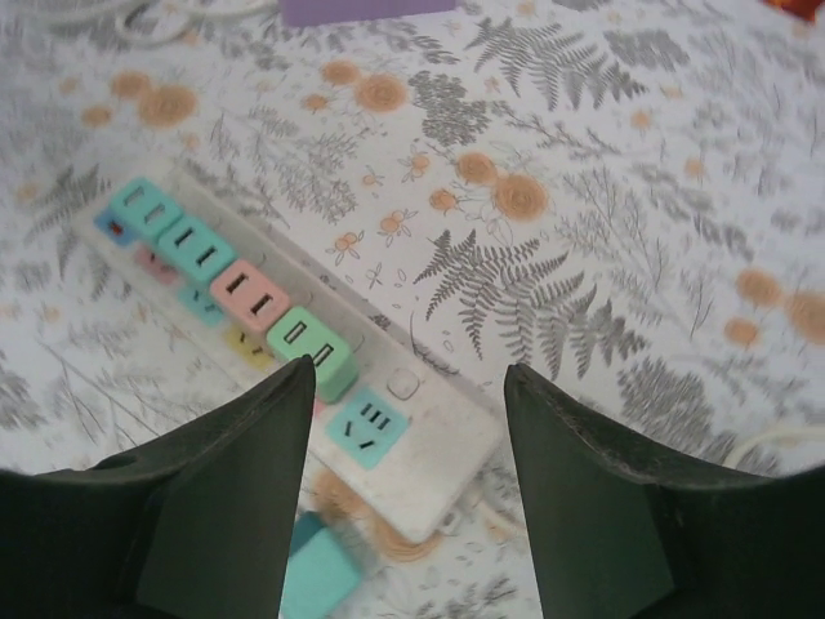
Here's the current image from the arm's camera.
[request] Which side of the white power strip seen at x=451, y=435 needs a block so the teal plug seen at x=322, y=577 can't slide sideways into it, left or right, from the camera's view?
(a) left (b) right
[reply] a
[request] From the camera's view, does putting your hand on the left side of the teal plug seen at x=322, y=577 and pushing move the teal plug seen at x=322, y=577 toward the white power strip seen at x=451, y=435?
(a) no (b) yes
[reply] b
